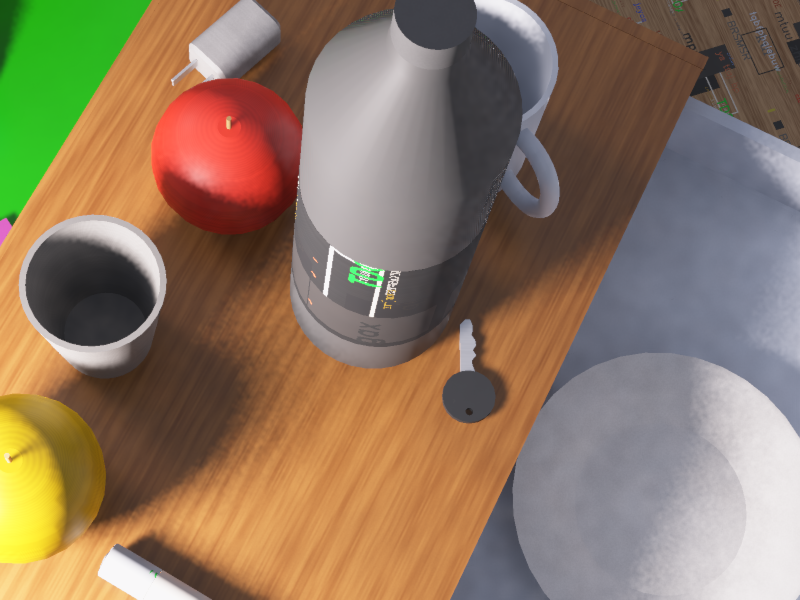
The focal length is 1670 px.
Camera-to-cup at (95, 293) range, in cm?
roughly 87.5 cm
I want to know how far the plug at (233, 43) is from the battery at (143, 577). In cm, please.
roughly 29.0 cm
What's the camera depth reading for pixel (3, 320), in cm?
roughly 87.1 cm
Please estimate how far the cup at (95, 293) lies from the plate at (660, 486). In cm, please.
roughly 33.5 cm
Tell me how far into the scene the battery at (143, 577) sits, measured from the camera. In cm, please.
roughly 81.7 cm
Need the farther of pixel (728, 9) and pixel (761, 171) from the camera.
pixel (728, 9)
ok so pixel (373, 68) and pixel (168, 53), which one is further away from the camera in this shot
pixel (168, 53)
